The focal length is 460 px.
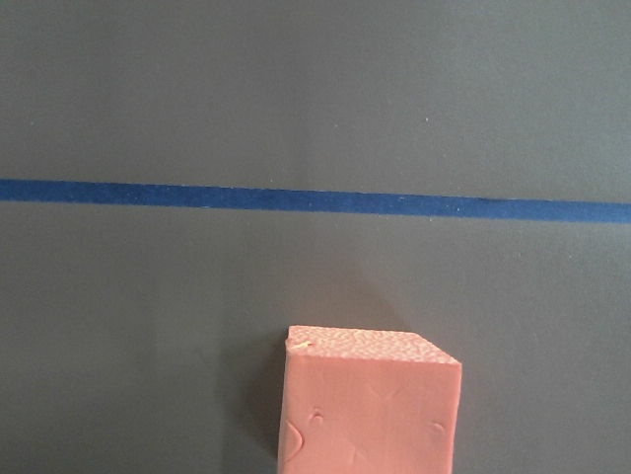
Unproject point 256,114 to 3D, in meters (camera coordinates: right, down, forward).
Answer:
(-0.028, -0.059, 0.216)

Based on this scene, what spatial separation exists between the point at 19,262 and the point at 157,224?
6.4 centimetres

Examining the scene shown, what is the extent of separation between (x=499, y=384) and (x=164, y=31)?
0.231 meters

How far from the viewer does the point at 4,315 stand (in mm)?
207

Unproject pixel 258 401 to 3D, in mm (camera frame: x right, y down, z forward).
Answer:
(-26, 75, 213)

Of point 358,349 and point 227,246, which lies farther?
point 227,246

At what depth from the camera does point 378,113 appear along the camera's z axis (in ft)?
0.720

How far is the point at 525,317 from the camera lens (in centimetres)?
22.0

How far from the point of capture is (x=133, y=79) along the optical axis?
21.3cm

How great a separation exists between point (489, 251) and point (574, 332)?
0.057m

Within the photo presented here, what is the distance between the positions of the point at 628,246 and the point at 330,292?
149 millimetres

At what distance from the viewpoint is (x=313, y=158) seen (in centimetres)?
21.7

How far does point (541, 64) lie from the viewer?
8.85 inches

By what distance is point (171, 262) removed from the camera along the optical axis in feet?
0.694

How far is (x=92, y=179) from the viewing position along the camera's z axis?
211 mm

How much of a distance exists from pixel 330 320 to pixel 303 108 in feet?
0.332

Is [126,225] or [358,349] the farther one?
[126,225]

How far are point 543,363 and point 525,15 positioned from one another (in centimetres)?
17.1

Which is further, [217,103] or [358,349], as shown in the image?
[217,103]

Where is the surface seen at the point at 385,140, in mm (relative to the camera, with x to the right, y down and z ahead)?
(33, -47, 219)

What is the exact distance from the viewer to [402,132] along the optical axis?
0.722ft
